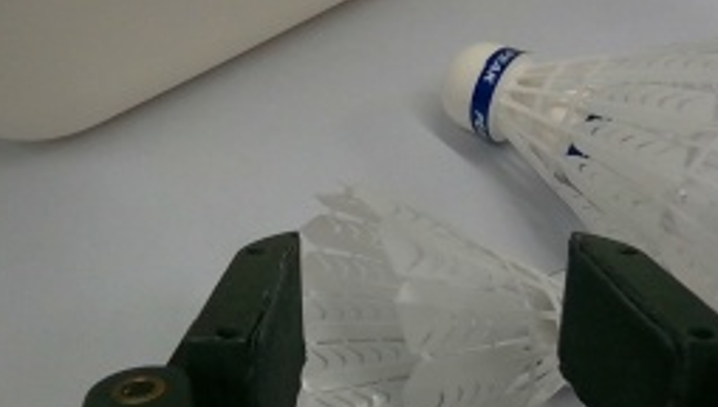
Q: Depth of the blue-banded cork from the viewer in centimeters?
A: Approximately 16.8 centimetres.
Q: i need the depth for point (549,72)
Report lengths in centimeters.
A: Approximately 16.1 centimetres.
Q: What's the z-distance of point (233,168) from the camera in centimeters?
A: Approximately 17.9 centimetres.
